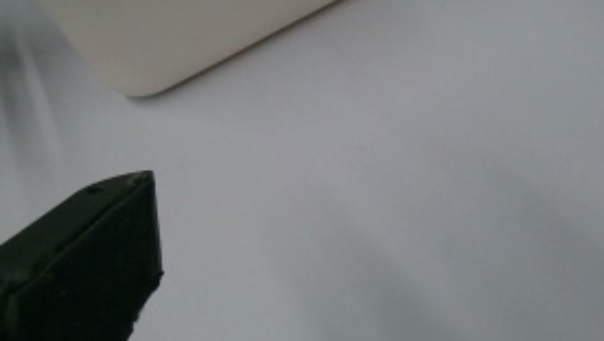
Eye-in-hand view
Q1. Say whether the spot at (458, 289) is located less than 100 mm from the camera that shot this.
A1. nope

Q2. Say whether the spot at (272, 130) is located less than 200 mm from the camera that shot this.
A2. nope

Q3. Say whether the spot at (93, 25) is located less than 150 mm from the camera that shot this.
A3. nope

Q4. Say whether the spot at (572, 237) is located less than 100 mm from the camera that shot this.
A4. nope

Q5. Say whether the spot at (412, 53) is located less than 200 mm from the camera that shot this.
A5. nope

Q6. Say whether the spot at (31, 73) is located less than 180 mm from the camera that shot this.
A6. nope

